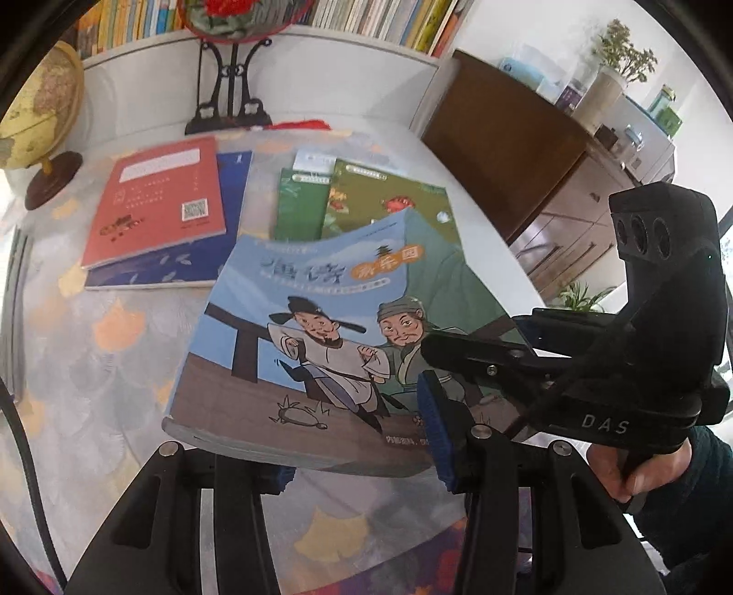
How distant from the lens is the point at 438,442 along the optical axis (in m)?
0.079

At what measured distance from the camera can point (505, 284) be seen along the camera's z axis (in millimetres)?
356

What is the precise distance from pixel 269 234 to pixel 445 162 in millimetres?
485

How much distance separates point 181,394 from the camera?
0.060m

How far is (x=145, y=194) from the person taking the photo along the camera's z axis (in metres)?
0.236

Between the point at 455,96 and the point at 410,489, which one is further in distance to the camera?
the point at 455,96

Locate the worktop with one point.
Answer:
(91, 366)

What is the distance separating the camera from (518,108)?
353 millimetres

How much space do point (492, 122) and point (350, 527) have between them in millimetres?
633

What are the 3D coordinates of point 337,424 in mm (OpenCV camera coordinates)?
(-9, 39, 87)

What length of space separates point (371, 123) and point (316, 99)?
13.0 cm

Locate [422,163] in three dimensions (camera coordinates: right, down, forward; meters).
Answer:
(0.108, -0.262, 0.465)

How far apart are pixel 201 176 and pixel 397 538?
41.6 cm

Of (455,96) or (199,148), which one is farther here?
(455,96)

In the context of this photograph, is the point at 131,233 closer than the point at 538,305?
Yes

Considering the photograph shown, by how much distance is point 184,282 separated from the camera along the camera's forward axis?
0.681 feet

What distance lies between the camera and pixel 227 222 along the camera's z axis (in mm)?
253

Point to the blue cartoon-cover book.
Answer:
[315,330]

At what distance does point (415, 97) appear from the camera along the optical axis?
19.81 inches
